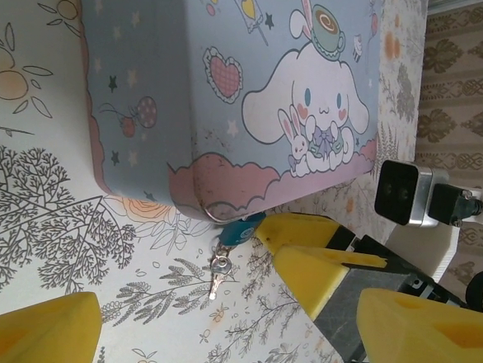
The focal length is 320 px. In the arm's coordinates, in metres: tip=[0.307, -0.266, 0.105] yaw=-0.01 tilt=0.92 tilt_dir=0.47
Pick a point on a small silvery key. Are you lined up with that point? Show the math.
Small silvery key: pixel (219, 273)
Where the gripper would land if it went straight down: (87, 252)
Gap right in the image ≈ 0.091 m
Gap up in the image ≈ -0.035 m
Image right, in the arm's axes = (cos(yaw), sin(yaw)) = (cos(-0.01), sin(-0.01)) = (1.000, -0.010)
Image up, in the arm's axes = (-sin(yaw), cos(yaw)) = (0.010, 1.000)
Move = gap right · image right + gap up · image up = 0.091 · (1.000, -0.010) + (-0.035) · (0.010, 1.000) = (0.091, -0.036) m
New position = tip + move = (0.307, -0.266) + (0.091, -0.036) = (0.398, -0.302) m
Length of the move = √(0.091² + (-0.036)²) = 0.098 m
Lined up (within 0.02 m)? 0.098 ≥ 0.02, so no
